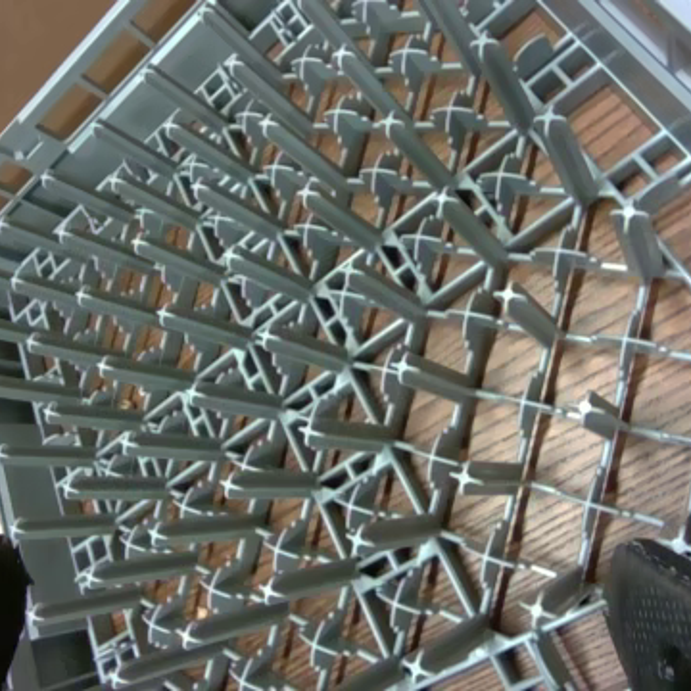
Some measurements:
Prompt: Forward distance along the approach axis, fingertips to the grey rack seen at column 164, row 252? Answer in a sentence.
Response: Projected onto the approach axis, the distance from the fingertips to the grey rack seen at column 164, row 252 comes to 33.3 centimeters.

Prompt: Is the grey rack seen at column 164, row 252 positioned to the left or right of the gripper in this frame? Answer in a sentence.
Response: The side of the gripper that the grey rack seen at column 164, row 252 is on is the left.

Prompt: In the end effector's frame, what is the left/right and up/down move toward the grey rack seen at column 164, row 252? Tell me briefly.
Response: Move 10.3 centimeters to the left and 4.7 centimeters down.

